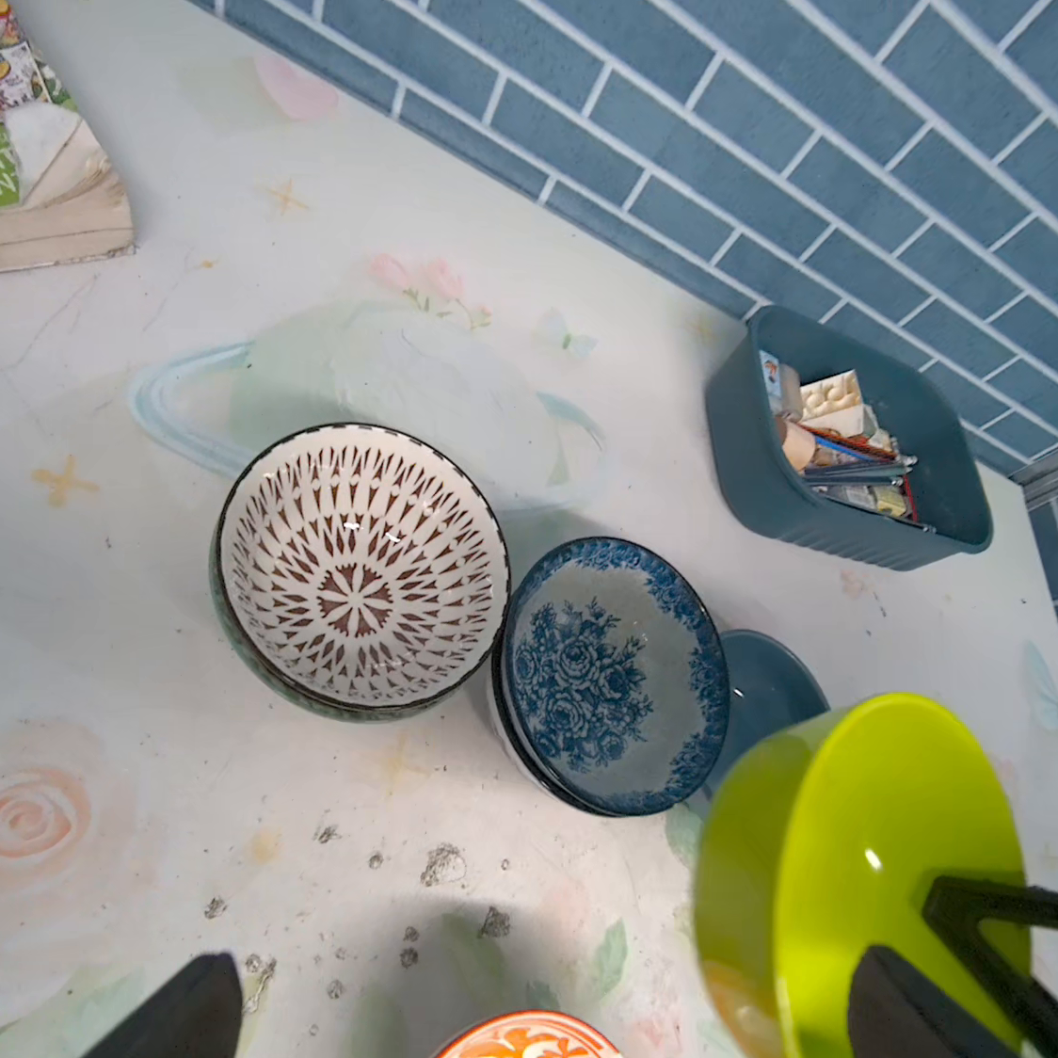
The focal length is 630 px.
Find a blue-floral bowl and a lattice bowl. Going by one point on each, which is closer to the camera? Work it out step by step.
Blue-floral bowl: at (614, 653), depth ≈ 33.9 cm
Lattice bowl: at (357, 559), depth ≈ 29.6 cm
Compare the depths: 29.6 < 33.9
Closer to the camera: lattice bowl
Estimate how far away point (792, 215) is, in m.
0.515
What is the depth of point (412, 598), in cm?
30.0
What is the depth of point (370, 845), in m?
0.284
